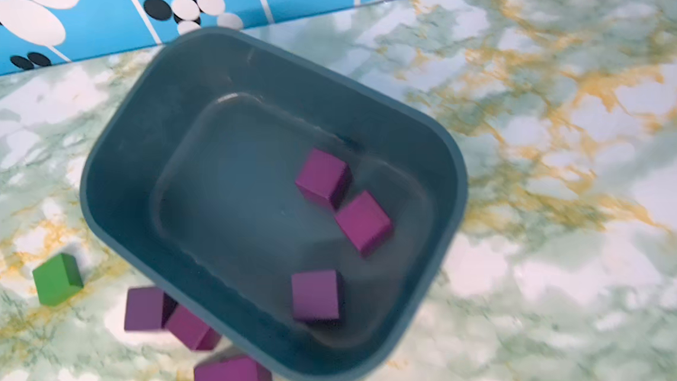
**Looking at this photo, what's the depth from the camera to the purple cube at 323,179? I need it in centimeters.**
27.8

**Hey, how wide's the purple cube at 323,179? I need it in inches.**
1.3

